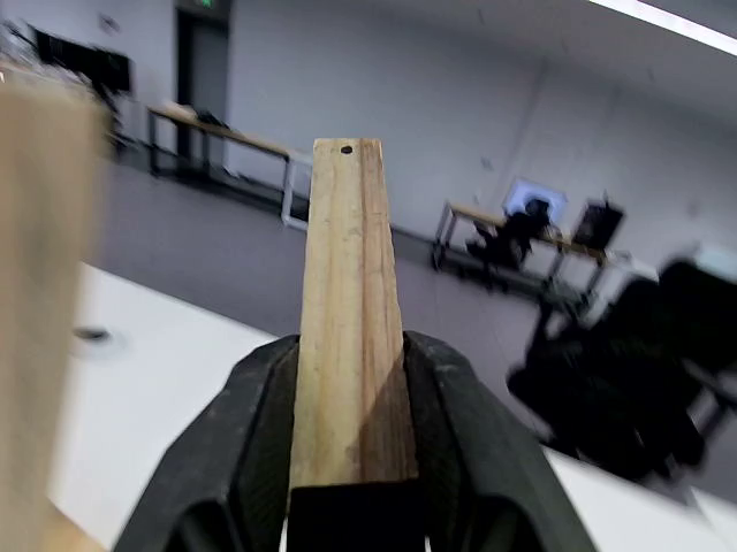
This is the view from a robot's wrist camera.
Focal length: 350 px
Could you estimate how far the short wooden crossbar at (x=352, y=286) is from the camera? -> About 10.5 centimeters.
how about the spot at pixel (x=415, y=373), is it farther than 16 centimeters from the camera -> No.
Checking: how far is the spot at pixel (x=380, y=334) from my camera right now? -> I'd say 9.7 centimeters.
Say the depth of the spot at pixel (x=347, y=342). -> It's about 9.5 centimeters away.
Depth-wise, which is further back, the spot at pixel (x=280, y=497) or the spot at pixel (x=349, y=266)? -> Looks like the spot at pixel (x=349, y=266).
